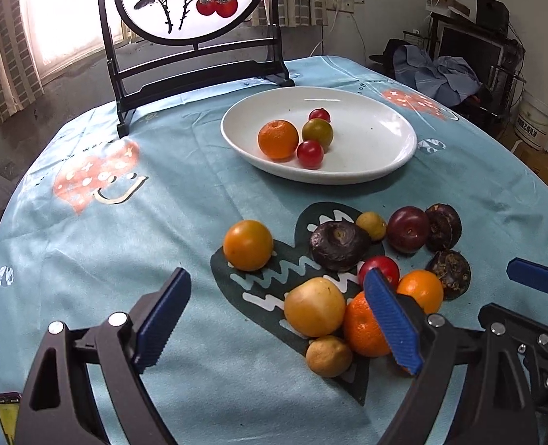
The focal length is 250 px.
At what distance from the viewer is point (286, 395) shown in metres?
0.126

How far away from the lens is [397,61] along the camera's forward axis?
88.6 centimetres

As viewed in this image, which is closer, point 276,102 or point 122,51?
point 276,102

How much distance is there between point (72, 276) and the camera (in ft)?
0.584

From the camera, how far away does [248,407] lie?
0.397 feet

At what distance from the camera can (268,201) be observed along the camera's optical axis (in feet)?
0.783

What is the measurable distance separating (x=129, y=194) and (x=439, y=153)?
398 mm

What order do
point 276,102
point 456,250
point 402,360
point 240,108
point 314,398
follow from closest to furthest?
point 402,360 < point 314,398 < point 456,250 < point 240,108 < point 276,102

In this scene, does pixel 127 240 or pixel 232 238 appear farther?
pixel 127 240

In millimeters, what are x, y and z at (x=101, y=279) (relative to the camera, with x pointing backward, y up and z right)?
(-180, -56, -158)

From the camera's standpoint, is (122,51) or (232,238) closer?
(232,238)

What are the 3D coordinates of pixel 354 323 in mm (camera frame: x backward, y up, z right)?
(-133, -61, 47)

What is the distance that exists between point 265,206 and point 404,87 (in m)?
0.512

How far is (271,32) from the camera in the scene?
1.339ft

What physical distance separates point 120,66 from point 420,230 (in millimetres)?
1172

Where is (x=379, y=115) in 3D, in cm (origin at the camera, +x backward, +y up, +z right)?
(-33.1, 16.5, 16.6)

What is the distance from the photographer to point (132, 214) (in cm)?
23.3

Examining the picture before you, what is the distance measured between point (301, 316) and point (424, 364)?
0.091 meters

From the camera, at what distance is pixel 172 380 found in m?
0.131

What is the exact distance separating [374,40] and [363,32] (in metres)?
0.091

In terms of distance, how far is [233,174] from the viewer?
269 millimetres

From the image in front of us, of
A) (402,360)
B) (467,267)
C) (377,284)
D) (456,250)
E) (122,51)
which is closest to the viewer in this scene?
(402,360)

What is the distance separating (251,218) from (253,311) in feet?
0.291
